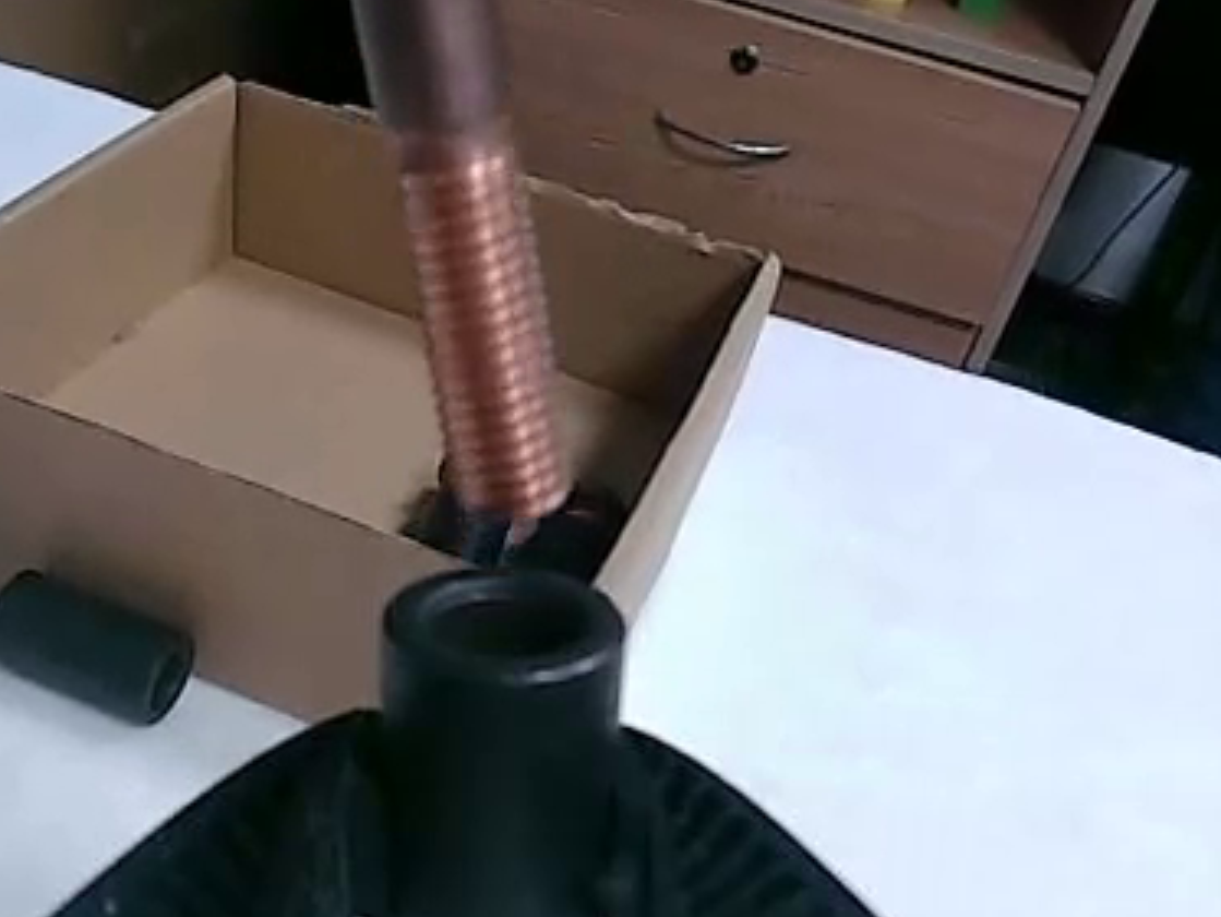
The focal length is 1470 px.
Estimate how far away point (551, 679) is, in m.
0.120
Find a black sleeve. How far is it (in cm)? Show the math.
Position in the image: (499, 804)
Edge pixels: (387, 808), (617, 808)
Size in pixels = 617 − 387 = 230 px
Physical size ≈ 2.0 cm
Distance from the camera = focal length × physical size ÷ size in pixels = 1470 × 2.0 ÷ 230 = 12.8 cm
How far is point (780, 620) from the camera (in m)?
0.345
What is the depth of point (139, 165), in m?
0.378
